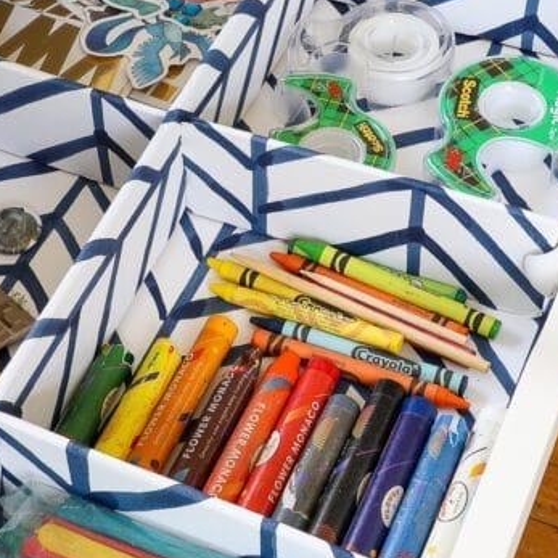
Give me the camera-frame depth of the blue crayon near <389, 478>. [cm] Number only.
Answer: 79.8
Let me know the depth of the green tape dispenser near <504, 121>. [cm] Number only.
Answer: 90.6
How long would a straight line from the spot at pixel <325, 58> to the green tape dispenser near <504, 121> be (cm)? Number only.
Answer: 8.8
